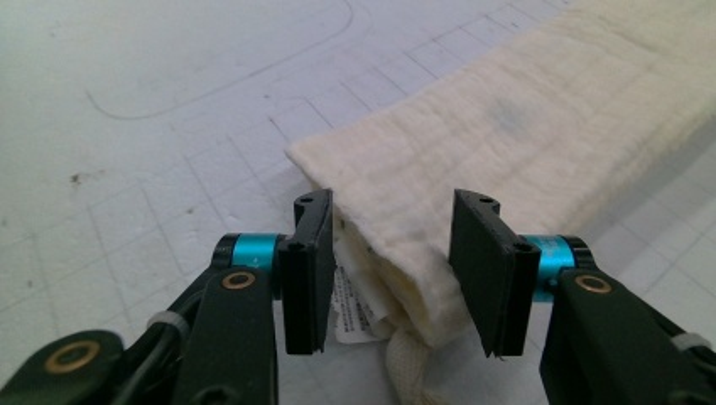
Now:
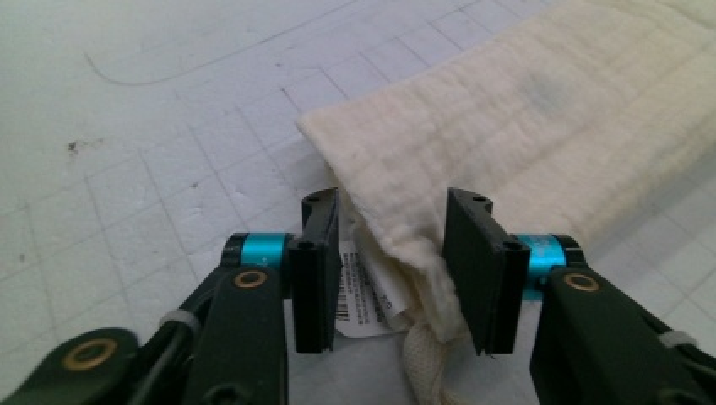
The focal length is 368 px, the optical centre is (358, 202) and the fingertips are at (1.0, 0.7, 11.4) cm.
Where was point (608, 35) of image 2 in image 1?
[563, 61]
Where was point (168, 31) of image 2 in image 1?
[163, 67]
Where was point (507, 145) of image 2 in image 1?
[481, 166]
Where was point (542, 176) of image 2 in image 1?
[518, 189]
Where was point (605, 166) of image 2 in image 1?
[573, 177]
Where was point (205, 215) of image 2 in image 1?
[200, 238]
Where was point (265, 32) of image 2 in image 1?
[254, 66]
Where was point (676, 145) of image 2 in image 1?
[629, 158]
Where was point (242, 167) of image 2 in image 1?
[234, 193]
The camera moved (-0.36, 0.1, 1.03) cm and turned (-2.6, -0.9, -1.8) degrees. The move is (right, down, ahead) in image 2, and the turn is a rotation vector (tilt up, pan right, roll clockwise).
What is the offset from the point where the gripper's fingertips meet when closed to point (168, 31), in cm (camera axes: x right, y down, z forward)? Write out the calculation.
Same point in image 1: (163, 67)
Lens distortion: small, but the shift is too small to rely on once the turn is undone
Depth by eye ~ 17.0 cm
Right of the camera ~ -8.9 cm
Down from the camera ~ -8.0 cm
From the fingertips = (right, down, depth) - fingertips = (-8.9, -8.0, 17.0) - (1.0, 0.7, 11.4) = (-9.9, -8.7, 5.6) cm
Would closing now pinch that exact spot? no
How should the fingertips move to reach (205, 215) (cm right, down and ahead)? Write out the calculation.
Same point in image 1: (200, 238)
Lens distortion: small
Corrected for the turn = (200, 238) rotated by (2.6, 0.9, 1.8) degrees = (206, 216)
Shift in x = 206 - 205 = 1 px, too small to triangulate
Depth by eye ~ 12.2 cm
Right of the camera = (x - centre x) * depth / focal length = (205 - 358) * 12.2 / 368 = -5.1 cm
Down from the camera = (y - centre y) * depth / focal length = (215 - 202) * 12.2 / 368 = 0.4 cm
From the fingertips = (right, down, depth) - fingertips = (-5.1, 0.4, 12.2) - (1.0, 0.7, 11.4) = (-6.1, -0.3, 0.8) cm
Would closing now pinch that exact spot? no
